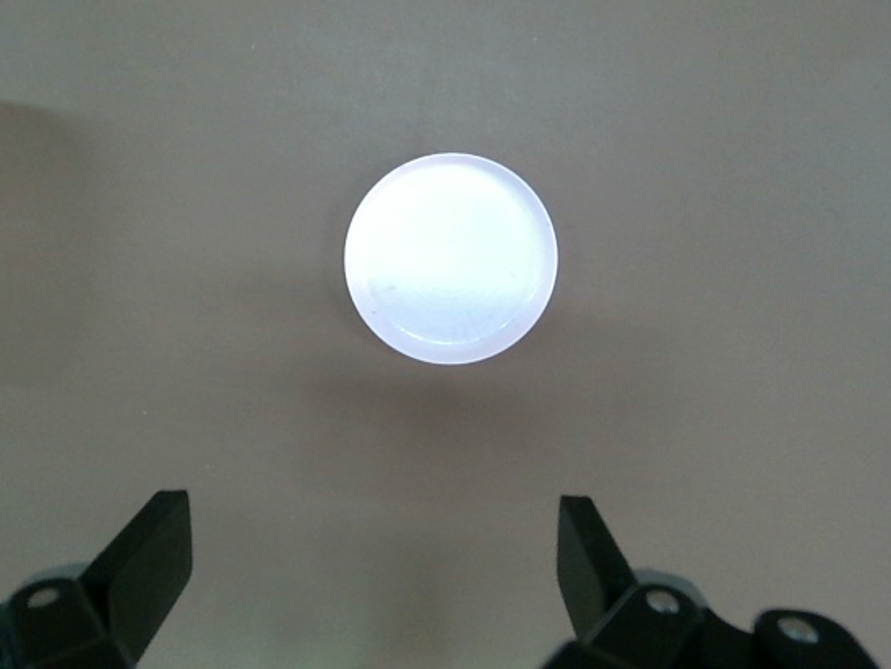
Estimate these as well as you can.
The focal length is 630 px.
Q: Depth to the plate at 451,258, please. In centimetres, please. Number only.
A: 56.1
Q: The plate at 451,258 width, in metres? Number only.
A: 0.186
